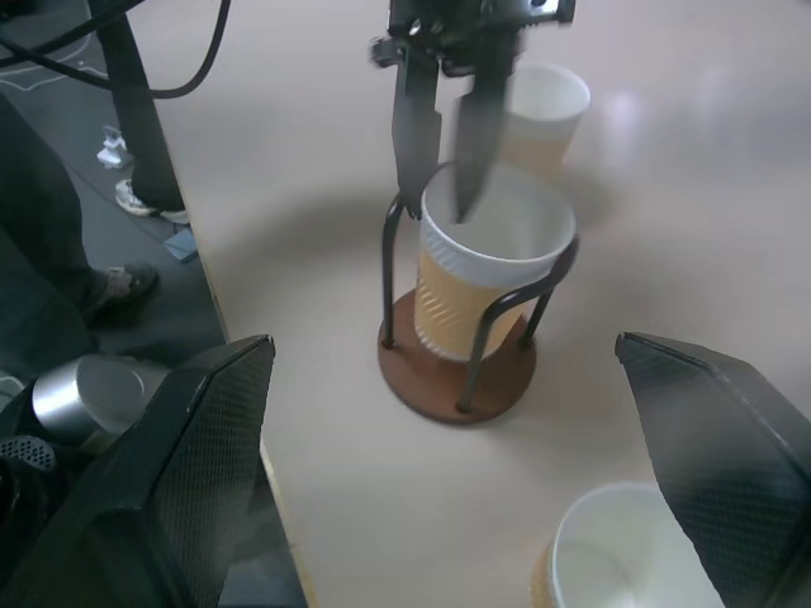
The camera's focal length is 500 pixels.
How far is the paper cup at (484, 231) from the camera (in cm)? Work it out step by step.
True size ≈ 8.9 cm
Edge pixels: (416, 304), (533, 180)
Size in pixels = sqrt((533 - 416)^2 + (304 - 180)^2) = 170 px
Depth = focal length * true size / size in pixels = 500 * 8.9 / 170 = 26.2 cm
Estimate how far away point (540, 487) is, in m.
0.285
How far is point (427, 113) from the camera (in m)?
0.224
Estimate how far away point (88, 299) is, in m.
1.116
